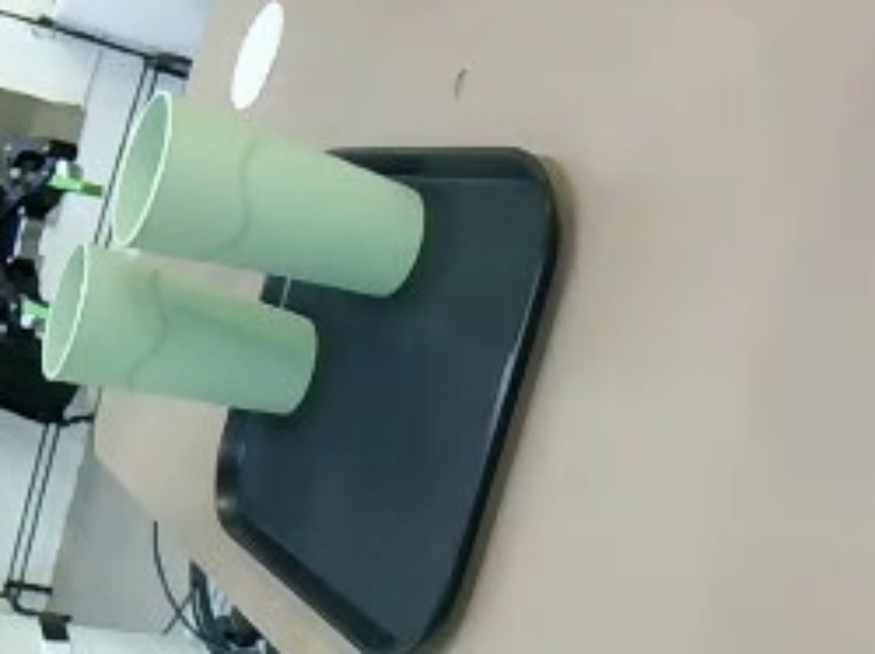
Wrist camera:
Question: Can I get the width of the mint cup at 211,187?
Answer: 7.1 cm

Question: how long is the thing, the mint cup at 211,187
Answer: 17.1 cm

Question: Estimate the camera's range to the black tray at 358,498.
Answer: 71.0 cm

